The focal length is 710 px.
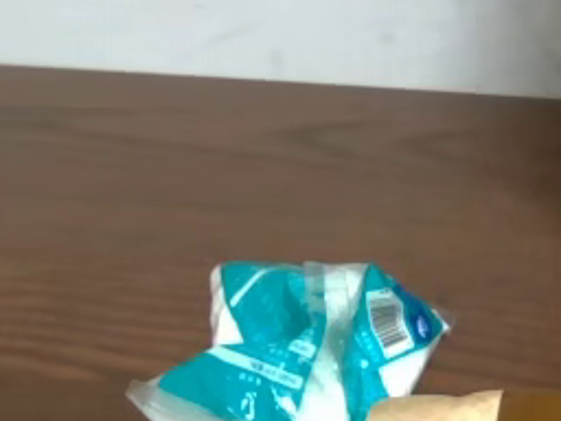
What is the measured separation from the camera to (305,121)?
55.5 cm

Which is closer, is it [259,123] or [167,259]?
[167,259]

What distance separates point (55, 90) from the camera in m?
0.599

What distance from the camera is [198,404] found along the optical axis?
0.784ft

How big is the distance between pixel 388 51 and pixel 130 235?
0.288 m

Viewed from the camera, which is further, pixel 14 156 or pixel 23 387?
pixel 14 156

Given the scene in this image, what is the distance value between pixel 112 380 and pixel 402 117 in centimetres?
33.1

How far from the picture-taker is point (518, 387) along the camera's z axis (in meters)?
0.317

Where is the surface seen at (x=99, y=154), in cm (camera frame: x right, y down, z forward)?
(-12.4, -3.9, 50.8)

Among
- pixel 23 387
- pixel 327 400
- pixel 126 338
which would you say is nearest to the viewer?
pixel 327 400

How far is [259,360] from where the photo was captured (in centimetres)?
24.8

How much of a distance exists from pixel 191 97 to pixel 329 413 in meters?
0.393

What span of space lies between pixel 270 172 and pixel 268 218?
0.187 feet

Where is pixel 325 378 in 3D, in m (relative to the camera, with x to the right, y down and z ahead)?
(0.016, 0.058, 0.246)

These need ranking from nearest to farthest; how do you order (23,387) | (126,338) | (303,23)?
1. (23,387)
2. (126,338)
3. (303,23)

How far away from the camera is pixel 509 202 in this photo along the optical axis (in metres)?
0.454

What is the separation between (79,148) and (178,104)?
0.096 metres

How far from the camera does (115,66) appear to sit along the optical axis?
63.6 centimetres

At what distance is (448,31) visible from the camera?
579mm

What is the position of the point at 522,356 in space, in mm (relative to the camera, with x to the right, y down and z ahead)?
(118, 71, 335)

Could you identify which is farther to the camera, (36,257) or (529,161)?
(529,161)

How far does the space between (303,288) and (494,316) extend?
0.382 feet

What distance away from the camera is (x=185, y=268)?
396 mm
